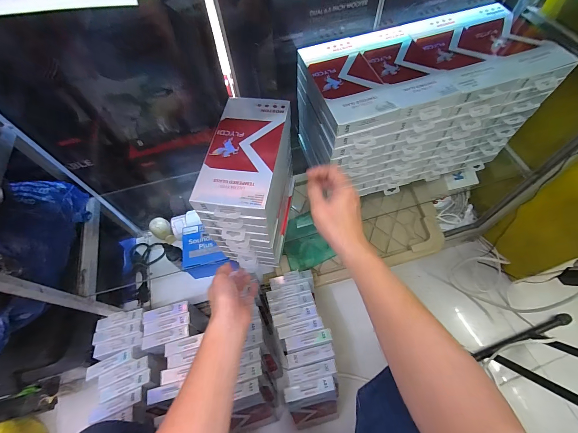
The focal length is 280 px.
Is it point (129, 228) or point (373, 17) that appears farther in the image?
point (129, 228)

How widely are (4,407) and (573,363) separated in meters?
1.34

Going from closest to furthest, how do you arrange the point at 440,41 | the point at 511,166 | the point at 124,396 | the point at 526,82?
the point at 526,82
the point at 440,41
the point at 124,396
the point at 511,166

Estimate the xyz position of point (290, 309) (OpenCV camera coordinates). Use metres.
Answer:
(0.003, 0.211, 0.627)

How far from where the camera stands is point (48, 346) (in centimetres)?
57.1

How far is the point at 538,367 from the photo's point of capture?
701 millimetres

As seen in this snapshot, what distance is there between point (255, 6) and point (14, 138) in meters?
0.58

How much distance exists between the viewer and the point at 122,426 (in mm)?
395

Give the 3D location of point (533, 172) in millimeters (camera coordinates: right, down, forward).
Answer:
(536, -97, 607)

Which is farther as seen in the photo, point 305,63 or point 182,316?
point 182,316

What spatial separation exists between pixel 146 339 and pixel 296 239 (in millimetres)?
415

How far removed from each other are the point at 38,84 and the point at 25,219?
263 millimetres

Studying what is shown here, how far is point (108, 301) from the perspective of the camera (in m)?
0.67

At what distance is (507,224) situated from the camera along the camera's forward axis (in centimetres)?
70.8

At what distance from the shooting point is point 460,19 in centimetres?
52.0

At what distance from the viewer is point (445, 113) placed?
0.46 m

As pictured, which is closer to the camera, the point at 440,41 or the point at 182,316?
the point at 440,41

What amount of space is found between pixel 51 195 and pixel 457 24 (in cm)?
86.6

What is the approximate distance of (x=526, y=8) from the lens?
0.55 m

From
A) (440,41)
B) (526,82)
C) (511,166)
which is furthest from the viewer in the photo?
(511,166)

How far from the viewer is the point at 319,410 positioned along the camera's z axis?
24.06 inches

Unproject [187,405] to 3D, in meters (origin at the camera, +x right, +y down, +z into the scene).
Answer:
(-0.124, 0.230, 0.337)

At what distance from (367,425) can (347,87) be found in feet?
1.66
